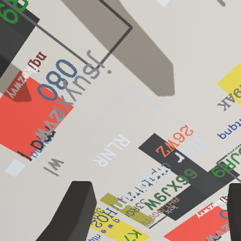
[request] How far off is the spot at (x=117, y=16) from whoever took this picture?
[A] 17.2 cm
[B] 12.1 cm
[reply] B
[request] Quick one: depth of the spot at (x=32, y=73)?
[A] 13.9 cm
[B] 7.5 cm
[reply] A
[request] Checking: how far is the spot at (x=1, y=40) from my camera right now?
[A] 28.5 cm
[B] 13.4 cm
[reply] B
